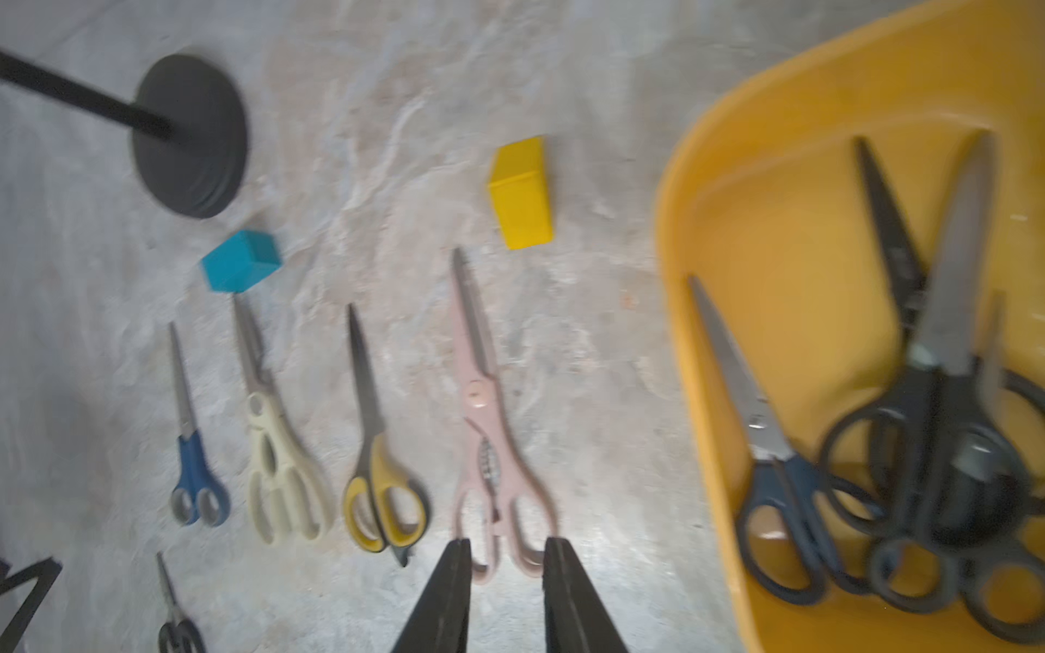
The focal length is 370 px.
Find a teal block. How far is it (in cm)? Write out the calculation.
Position in the image: (241, 262)
Edges: (209, 282), (273, 240)
Size in pixels = √((273 − 209)² + (282 − 240)²) = 77 px
Real size ≈ 5.8 cm
Distance = focal length × real size ÷ size in pixels = 370 × 5.8 ÷ 77 = 27.9 cm
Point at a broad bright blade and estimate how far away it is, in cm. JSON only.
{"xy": [767, 443], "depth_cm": 19.0}
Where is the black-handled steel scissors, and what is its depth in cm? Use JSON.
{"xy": [785, 486], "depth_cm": 18.8}
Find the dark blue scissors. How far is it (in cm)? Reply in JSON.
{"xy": [197, 497], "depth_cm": 33.9}
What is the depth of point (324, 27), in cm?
26.5
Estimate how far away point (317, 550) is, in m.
0.31
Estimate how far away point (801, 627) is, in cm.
17.7
